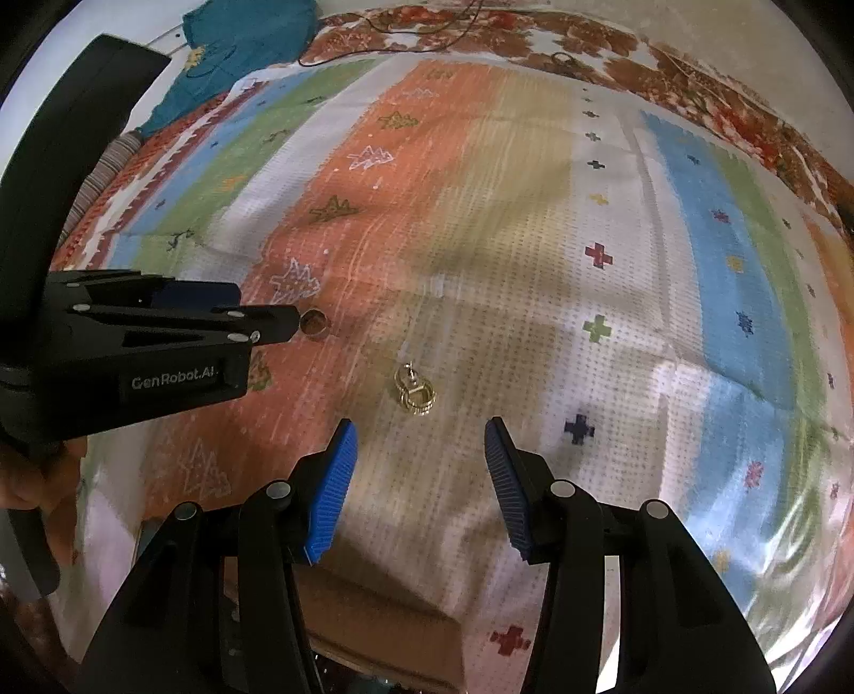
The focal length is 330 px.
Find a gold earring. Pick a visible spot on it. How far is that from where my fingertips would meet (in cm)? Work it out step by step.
Where the fingertips would meet: pixel (428, 439), depth: about 12.9 cm
Gold earring: pixel (413, 394), depth: about 16.9 cm
Ahead = object depth - fingertip depth = 16.9 - 12.9 = 4.0 cm
Right of the fingertips: about -0.7 cm
Down from the fingertips: about -1.3 cm
Distance = sqrt(ahead^2 + right^2 + down^2) = sqrt(4.0^2 + (-0.7)^2 + (-1.3)^2) = 4.3 cm
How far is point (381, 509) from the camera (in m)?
0.147
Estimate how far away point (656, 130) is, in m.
0.268
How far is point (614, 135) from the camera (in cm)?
25.3
